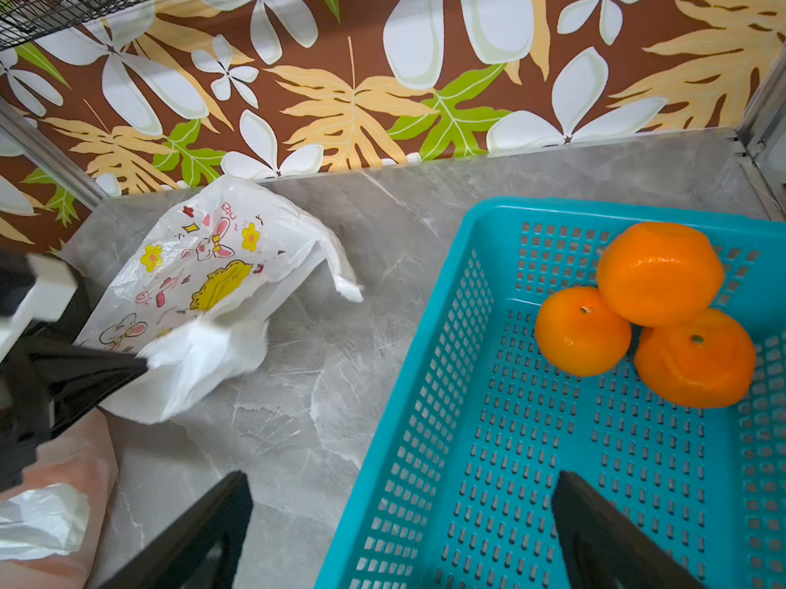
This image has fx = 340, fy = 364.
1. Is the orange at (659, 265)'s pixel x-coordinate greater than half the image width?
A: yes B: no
A: yes
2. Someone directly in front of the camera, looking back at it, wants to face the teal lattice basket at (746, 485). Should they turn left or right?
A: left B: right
A: left
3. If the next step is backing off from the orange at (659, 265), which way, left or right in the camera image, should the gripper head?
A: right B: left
B: left
